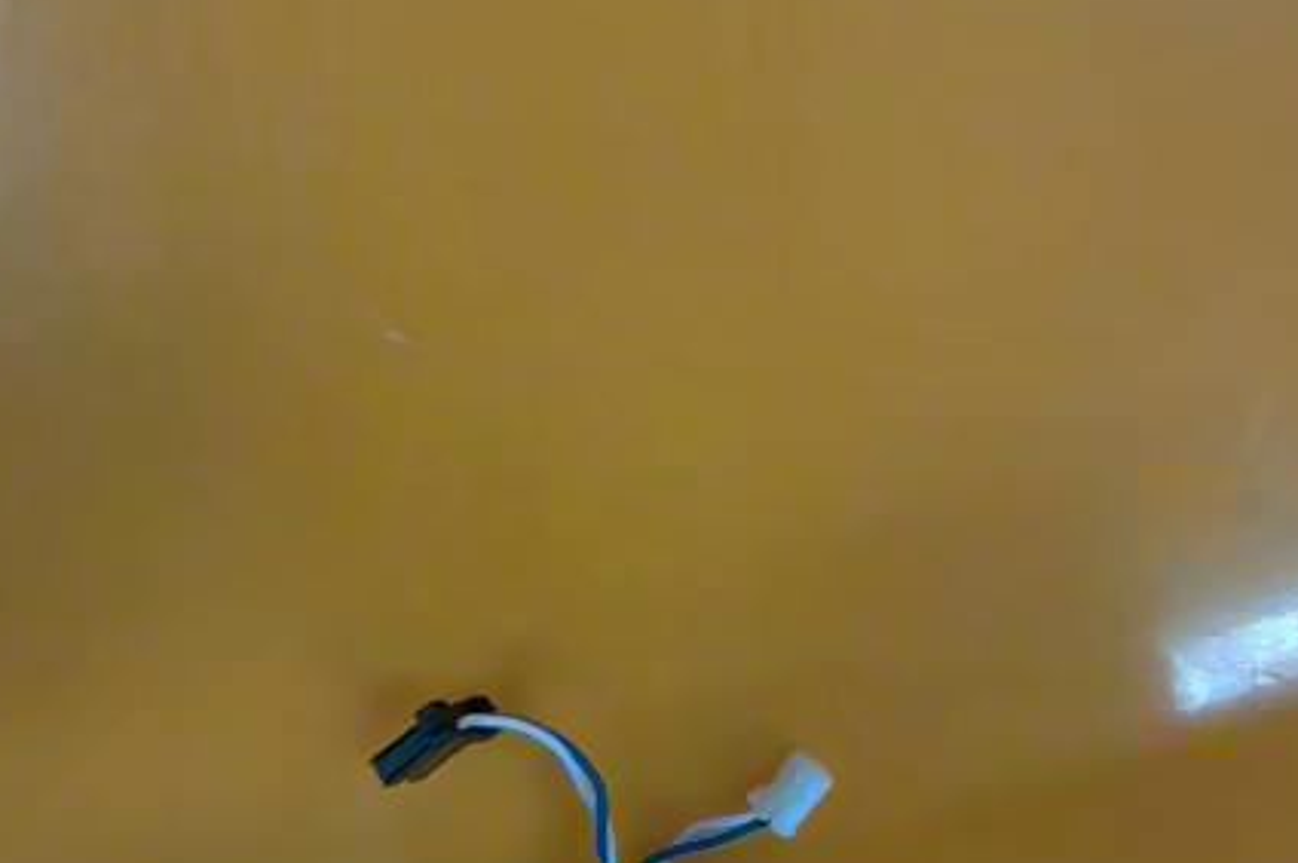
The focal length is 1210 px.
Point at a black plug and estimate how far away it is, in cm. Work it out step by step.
Pixel: (436, 732)
Opposite edges: (377, 769), (490, 702)
Size in pixels = √((490 - 377)² + (769 - 702)²) = 131 px
Real size ≈ 1.3 cm
Depth = focal length × real size / size in pixels = 1210 × 1.3 / 131 = 12.0 cm
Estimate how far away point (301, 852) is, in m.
0.137
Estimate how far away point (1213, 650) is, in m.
0.137
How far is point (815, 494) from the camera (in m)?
0.125
